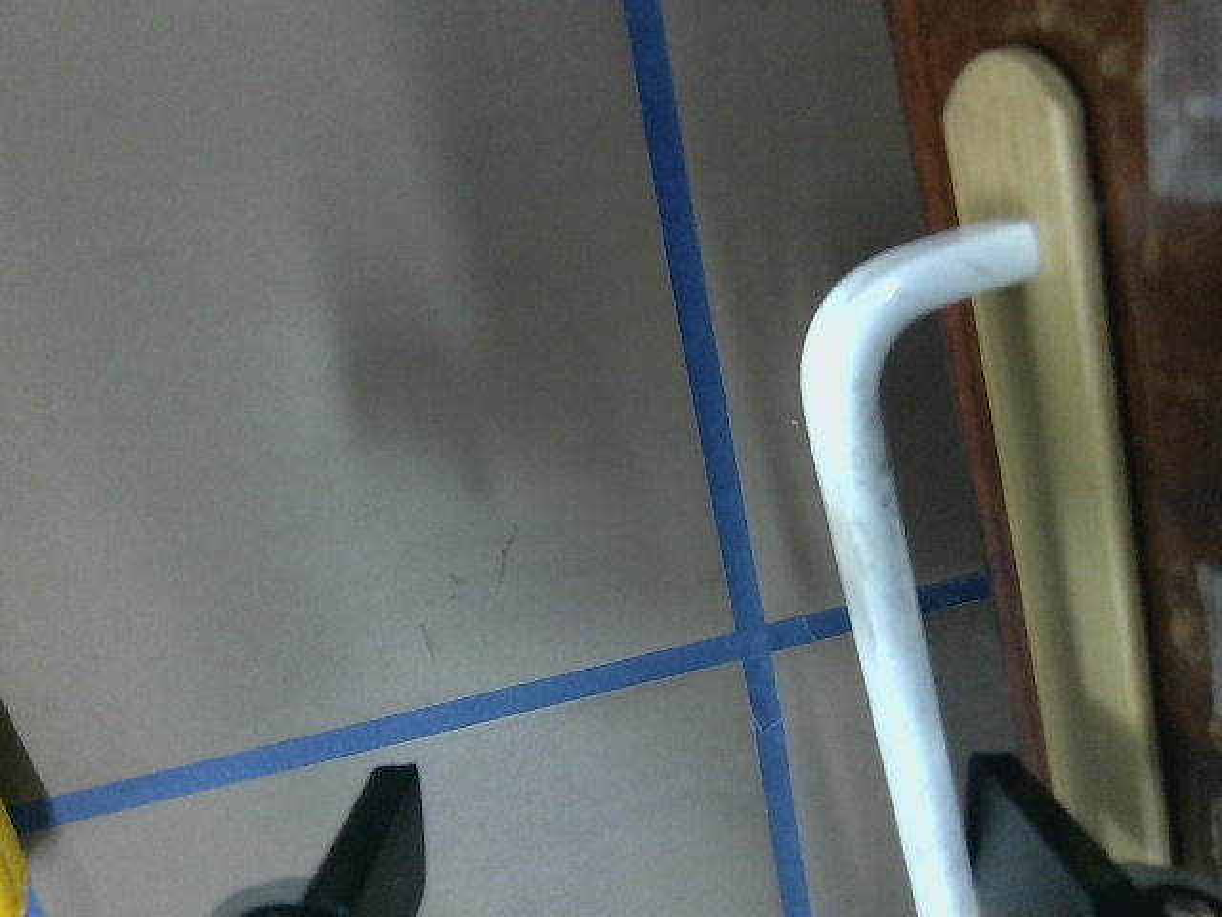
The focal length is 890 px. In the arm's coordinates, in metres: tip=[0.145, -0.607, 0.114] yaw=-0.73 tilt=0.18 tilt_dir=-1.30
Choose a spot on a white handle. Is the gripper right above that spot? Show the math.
White handle: at (944, 268)
Going straight down, the gripper lands at: (601, 568)
Gap right in the picture ≈ 0.042 m
Gap up in the picture ≈ 0.089 m
Picture right, in the arm's axes = (cos(yaw), sin(yaw)) = (cos(-0.73), sin(-0.73)) = (0.745, -0.667)
Picture up, in the arm's axes = (-sin(yaw), cos(yaw)) = (0.667, 0.745)
Move = gap right × picture right + gap up × picture up = 0.042 × (0.745, -0.667) + 0.089 × (0.667, 0.745) = (0.091, 0.038) m
Goal = tip + move = (0.145, -0.607) + (0.091, 0.038) = (0.236, -0.569) m
Length of the move = √(0.091² + 0.038²) = 0.099 m
Lined up (within 0.02 m)? 0.099 ≥ 0.02, so no
